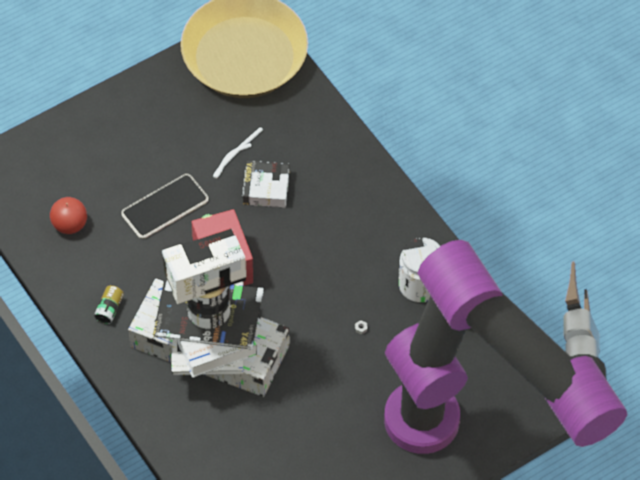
[request] Tell me the distance between the battery near 108,304 and the point at 423,292. [m] Roughly is fine.
[reply] 0.6 metres.
[request] Guess how far the point at 140,317 is from the lens. [m] Roughly is fine.
[reply] 4.6 metres.
[request] Which of the point at 601,400 and the phone near 164,206 is the camera farther from?
[reply] The phone near 164,206.
[request] How far back from the lens is the point at 284,201? [m] Roughly is fine.
[reply] 4.8 metres.
[request] Tell me the distance between the camera and the battery near 108,304. [m] Roughly is fine.
[reply] 4.7 metres.
[request] Which is the far one, the point at 23,292 or the box near 204,265?
[reply] The point at 23,292.
[request] Estimate the distance from the camera to the point at 596,385. [m] Roughly is fine.
[reply] 4.2 metres.
